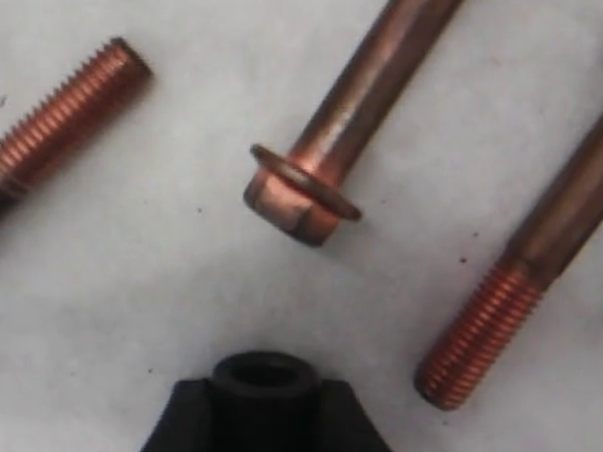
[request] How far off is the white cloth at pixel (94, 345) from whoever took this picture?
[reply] 11.6 cm
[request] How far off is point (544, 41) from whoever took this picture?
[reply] 11.1 cm
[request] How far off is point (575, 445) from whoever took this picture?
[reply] 12.6 cm
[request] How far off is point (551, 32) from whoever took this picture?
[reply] 11.0 cm
